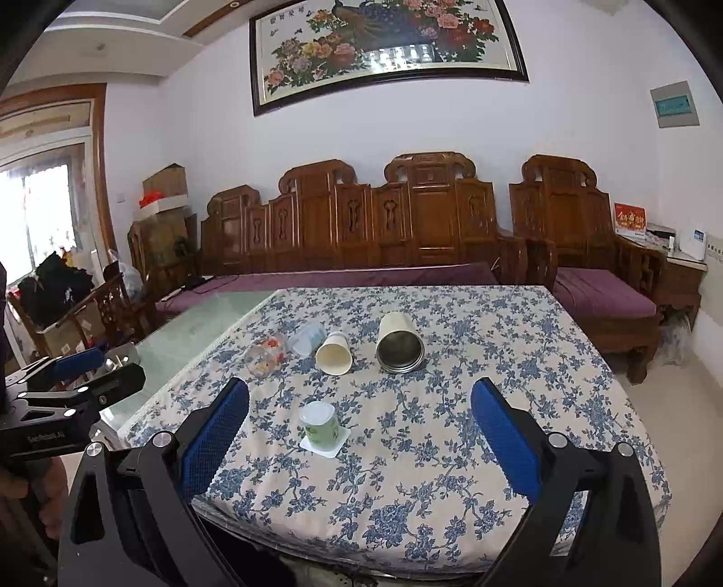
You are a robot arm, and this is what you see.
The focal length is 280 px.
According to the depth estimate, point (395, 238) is 5.1 ft from the camera.
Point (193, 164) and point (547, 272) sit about 8.4 ft from each other.
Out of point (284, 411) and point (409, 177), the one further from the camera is point (409, 177).
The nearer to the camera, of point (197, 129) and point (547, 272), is point (547, 272).
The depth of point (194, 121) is 5.4 ft.
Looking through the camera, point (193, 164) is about 6.0 ft away.
